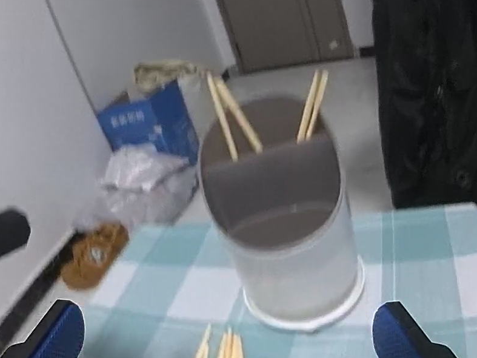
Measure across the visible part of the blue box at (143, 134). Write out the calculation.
True size ~ 34.8 cm
Endpoints: (110, 146), (189, 118)
Apparent size = sqrt((189 - 110)**2 + (146 - 118)**2) = 84 px
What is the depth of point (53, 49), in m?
1.224
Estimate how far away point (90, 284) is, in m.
1.096
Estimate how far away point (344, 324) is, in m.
0.296
